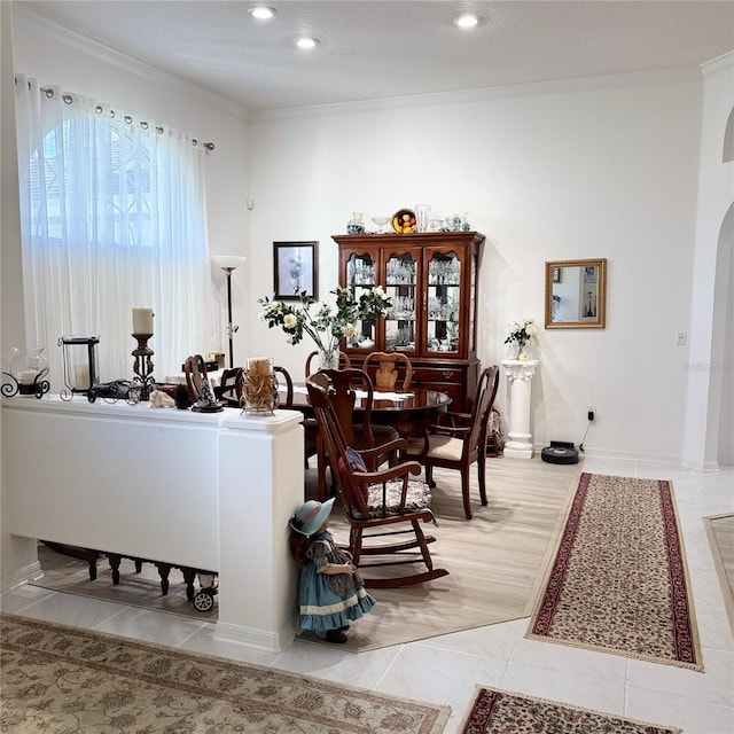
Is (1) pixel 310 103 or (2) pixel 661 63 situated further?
(1) pixel 310 103

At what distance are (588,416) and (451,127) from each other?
2.83 metres

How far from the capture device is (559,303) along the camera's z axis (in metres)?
5.71

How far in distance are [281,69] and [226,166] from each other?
1.30m

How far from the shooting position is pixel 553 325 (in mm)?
5742

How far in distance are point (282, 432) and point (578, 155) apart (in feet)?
13.8

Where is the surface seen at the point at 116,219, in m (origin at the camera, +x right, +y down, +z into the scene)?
(-1.79, -1.05, 4.74)

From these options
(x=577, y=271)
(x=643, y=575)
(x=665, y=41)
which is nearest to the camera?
(x=643, y=575)

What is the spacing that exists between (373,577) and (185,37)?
3.78m

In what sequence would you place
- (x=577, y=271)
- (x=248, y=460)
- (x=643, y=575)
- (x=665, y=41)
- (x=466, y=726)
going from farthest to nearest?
(x=577, y=271)
(x=665, y=41)
(x=643, y=575)
(x=248, y=460)
(x=466, y=726)

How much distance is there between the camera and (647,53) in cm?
483

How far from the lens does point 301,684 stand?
2340 mm

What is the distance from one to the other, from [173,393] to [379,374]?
85.1 inches

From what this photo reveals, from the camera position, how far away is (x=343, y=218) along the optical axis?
20.9 ft

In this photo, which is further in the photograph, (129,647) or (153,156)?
(153,156)

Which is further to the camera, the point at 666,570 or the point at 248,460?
the point at 666,570

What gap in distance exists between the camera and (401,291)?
5.88 meters

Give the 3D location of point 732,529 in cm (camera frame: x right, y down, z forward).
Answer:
(220, 98, 400)

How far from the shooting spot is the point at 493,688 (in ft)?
7.61

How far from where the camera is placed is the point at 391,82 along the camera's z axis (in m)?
5.53

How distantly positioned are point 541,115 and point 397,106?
130 centimetres

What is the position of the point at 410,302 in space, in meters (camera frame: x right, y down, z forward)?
(0.38, -0.57, 5.84)

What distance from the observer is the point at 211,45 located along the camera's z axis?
15.5 feet
